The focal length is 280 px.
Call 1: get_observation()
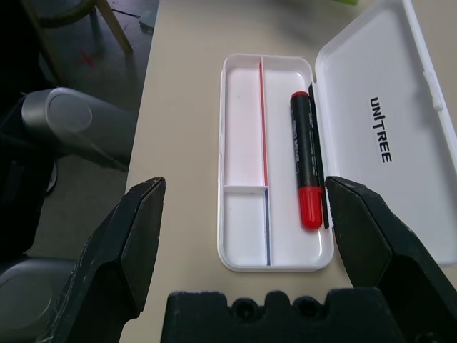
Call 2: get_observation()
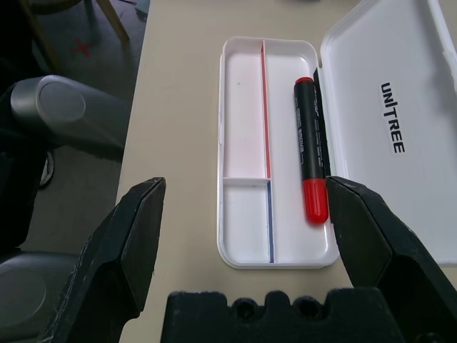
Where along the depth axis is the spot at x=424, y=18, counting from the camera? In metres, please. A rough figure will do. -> 0.18
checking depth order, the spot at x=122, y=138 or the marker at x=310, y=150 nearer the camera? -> marker at x=310, y=150
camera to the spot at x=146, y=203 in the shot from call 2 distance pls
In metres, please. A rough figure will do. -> 0.10
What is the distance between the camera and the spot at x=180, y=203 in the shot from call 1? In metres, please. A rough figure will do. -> 0.23
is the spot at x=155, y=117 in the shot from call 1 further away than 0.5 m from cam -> No.
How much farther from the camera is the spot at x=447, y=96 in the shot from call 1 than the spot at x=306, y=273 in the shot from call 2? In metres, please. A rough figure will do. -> 0.09
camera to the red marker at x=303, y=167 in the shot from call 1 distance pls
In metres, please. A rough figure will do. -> 0.23
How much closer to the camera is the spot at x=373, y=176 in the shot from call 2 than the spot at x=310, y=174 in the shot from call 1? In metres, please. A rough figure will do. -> 0.04
